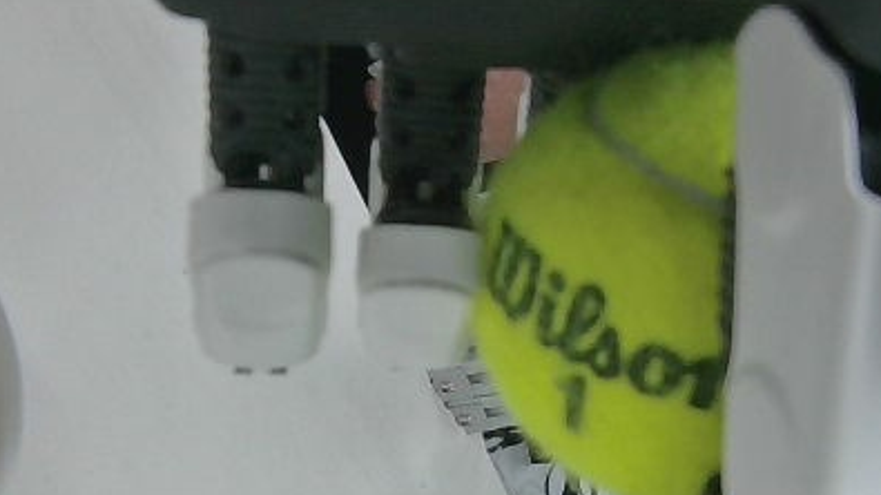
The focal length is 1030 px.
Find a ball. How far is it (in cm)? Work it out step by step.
Location: (632, 328)
Opposite edges: (593, 486), (611, 67)
Size in the image = √((611 - 593)² + (486 - 67)²) = 419 px
Actual size ≈ 4.1 cm
Distance from the camera = focal length · actual size / size in the image = 1030 · 4.1 / 419 = 10.1 cm
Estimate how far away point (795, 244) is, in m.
0.073
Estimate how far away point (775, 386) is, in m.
0.077
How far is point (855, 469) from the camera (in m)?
0.075
